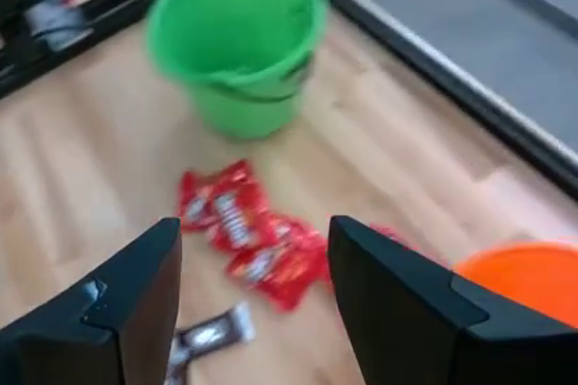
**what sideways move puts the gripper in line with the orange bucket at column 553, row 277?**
right by 206 mm

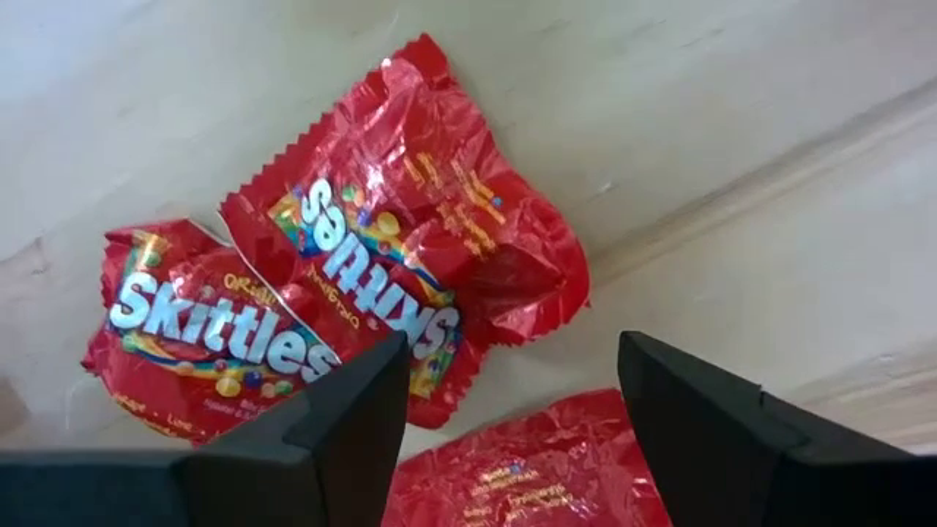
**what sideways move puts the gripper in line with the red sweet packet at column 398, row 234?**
left by 27 mm

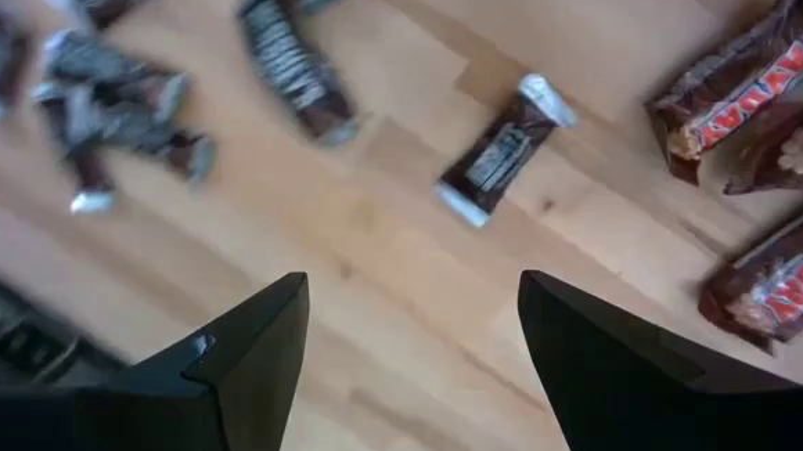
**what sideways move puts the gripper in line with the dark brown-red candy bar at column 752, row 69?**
right by 131 mm

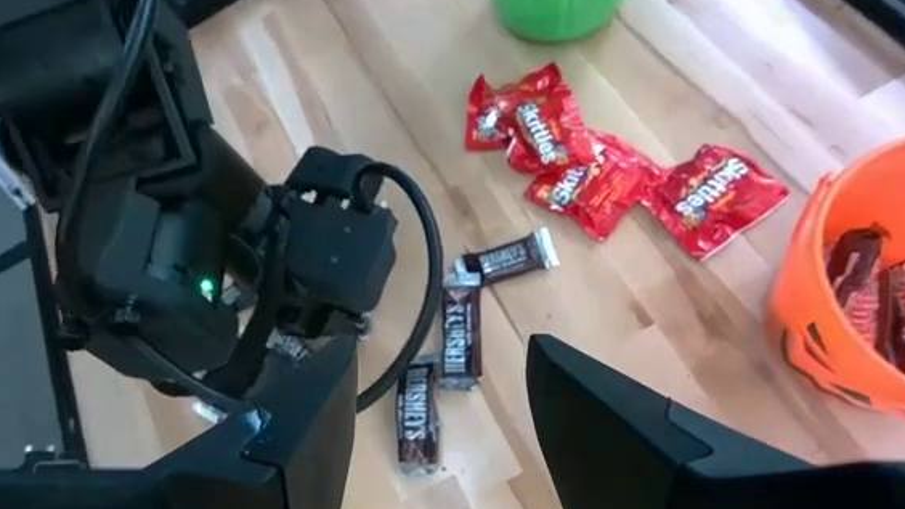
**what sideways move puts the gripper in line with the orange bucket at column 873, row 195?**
right by 251 mm

